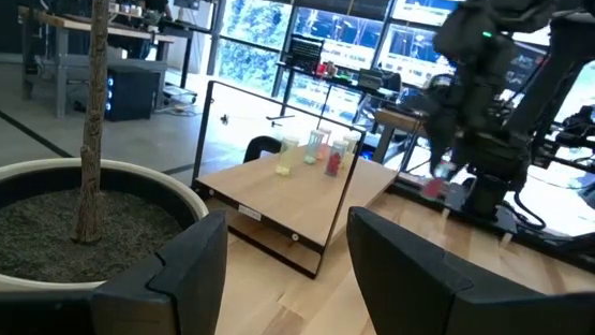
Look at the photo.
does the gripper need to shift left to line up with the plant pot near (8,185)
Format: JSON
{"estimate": true}
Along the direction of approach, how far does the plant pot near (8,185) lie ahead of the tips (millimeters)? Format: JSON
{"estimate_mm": 78}
